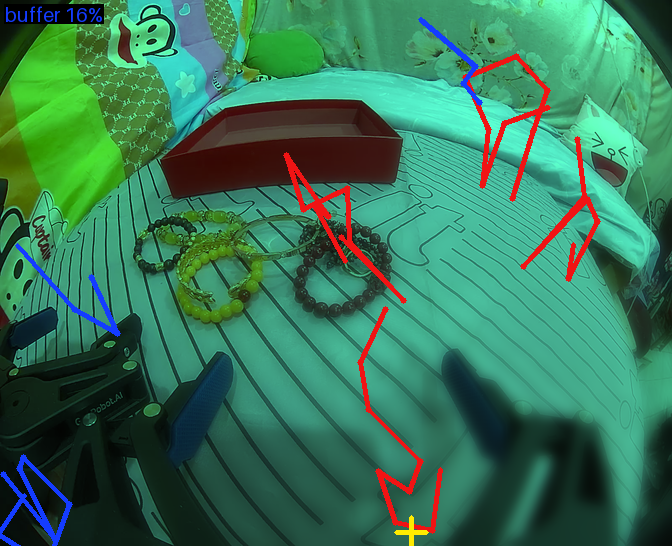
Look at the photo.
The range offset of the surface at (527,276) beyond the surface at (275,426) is 6.7 cm.
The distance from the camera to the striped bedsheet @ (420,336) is 14.0 cm.
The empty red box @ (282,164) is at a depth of 22.2 cm.
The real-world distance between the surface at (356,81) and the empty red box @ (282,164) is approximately 72.1 cm.
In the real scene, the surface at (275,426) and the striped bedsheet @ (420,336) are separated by 9.1 cm, point to point.
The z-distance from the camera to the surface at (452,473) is 9.0 cm.
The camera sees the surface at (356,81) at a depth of 67.0 cm.
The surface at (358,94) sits 48.3 cm from the camera.
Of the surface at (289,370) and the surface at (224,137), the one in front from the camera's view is the surface at (289,370).
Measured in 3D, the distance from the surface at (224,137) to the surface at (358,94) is 32.6 cm.
